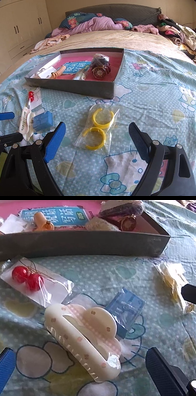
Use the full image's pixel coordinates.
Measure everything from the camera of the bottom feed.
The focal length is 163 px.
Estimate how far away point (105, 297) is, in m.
0.17
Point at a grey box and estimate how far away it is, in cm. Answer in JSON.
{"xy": [58, 245], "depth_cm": 17.8}
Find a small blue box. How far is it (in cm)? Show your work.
Location: (126, 306)
Opposite edges: (108, 303), (134, 321)
Span in the image = √((134 - 108)² + (321 - 303)²) = 32 px
Real span ≈ 2.8 cm
Depth = focal length × real span / span in the image = 163 × 2.8 / 32 = 14.3 cm
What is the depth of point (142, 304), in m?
0.15
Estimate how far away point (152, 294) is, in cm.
18.8
